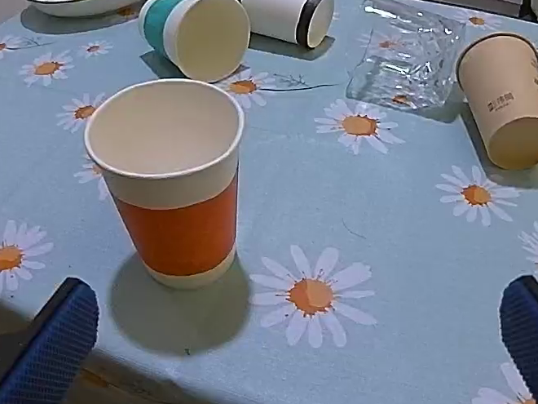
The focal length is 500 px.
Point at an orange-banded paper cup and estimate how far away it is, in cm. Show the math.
Location: (163, 139)
Edges: (153, 276), (168, 79)
Size in pixels = √((168 − 153)² + (276 − 79)²) = 198 px
Actual size ≈ 10.2 cm
Depth = focal length × actual size / size in pixels = 500 × 10.2 / 198 = 25.8 cm
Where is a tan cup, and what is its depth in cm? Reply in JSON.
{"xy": [498, 70], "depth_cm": 33.4}
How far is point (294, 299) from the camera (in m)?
0.253
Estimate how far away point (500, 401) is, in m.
0.201
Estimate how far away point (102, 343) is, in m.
0.226
